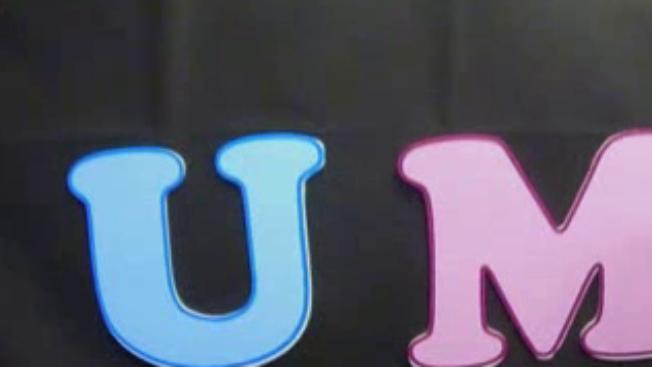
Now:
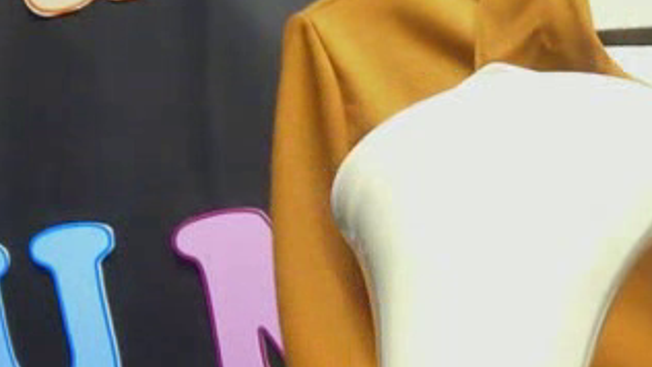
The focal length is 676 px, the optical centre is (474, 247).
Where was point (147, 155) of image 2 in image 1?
[372, 69]
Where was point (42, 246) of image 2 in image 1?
[231, 157]
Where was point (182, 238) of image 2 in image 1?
[409, 162]
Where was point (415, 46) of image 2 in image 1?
out of view
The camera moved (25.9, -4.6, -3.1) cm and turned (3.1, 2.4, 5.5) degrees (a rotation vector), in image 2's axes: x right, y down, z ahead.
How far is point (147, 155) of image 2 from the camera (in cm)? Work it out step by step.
Match in image 1: (372, 69)
Lens distortion: too large to triangulate
Depth ≈ 80.7 cm
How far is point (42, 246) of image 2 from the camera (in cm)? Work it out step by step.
Match in image 1: (231, 157)
Lens distortion: too large to triangulate
Depth ≈ 79.5 cm
